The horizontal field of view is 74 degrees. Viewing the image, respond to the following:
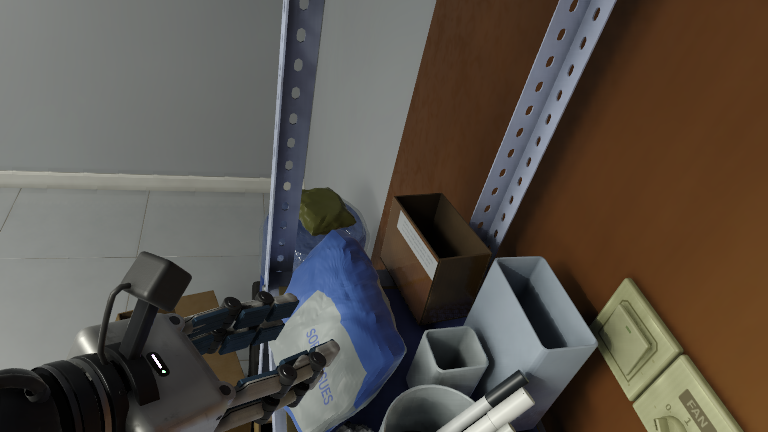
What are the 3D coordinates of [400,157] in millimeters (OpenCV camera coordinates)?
(39, -139, 1213)

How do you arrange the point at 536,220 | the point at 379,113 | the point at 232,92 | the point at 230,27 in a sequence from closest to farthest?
the point at 536,220
the point at 379,113
the point at 230,27
the point at 232,92

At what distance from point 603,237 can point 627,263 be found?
0.140 feet

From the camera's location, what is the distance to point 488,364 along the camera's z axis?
52.5 cm

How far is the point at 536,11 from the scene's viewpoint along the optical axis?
67.0cm

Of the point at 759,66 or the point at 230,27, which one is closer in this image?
the point at 759,66

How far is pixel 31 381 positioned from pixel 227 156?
2.647 m

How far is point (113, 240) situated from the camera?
248.0 centimetres

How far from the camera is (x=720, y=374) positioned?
0.413 m

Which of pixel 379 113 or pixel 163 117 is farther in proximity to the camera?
pixel 163 117

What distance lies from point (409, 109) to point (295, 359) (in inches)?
33.70

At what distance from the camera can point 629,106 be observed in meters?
0.511

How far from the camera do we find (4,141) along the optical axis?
245.4 centimetres

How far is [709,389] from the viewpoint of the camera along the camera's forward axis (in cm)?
41.6

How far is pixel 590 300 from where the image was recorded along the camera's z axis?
564 mm

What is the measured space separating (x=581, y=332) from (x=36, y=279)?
2438 millimetres

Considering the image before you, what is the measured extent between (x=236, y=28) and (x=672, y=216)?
7.381 feet

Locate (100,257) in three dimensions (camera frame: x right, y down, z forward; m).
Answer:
(-1.322, 0.193, 2.389)

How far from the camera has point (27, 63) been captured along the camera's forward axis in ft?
7.350

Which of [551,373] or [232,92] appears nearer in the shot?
[551,373]

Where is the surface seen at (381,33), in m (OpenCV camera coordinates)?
(-0.007, -0.507, 1.424)

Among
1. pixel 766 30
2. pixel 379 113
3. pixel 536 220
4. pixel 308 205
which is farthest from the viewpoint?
pixel 379 113

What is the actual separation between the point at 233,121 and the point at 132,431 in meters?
2.520
